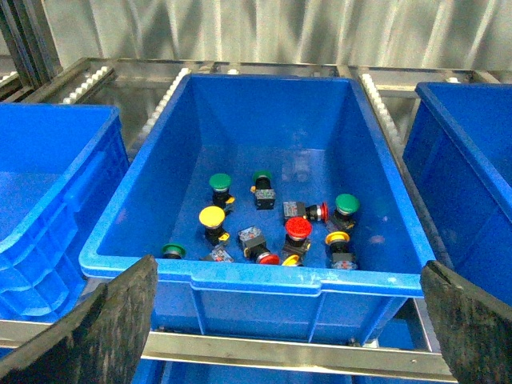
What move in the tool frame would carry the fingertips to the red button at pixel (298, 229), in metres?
0.056 metres right, then 0.218 metres down, then 0.320 metres forward
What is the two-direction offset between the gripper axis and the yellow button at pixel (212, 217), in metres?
0.078 metres left, then 0.218 metres down
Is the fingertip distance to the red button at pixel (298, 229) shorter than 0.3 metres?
No
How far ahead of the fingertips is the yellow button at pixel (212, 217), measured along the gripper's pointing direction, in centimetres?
35.2 centimetres
